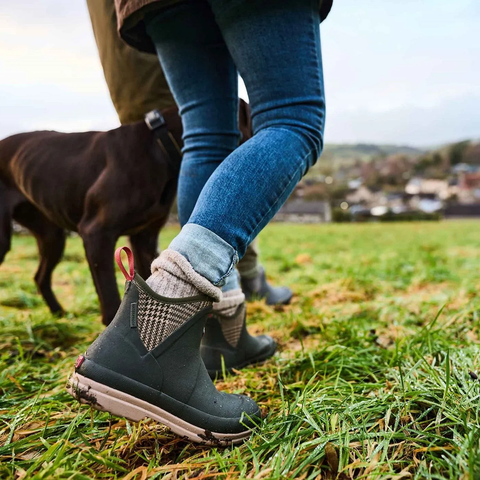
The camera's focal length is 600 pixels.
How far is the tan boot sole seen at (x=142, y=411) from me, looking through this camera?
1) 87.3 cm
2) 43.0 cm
1)

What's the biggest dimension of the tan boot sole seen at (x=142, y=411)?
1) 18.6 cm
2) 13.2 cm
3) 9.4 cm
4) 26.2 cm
4)

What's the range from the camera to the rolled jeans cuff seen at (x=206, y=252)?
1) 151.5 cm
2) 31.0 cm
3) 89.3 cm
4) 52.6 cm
3)

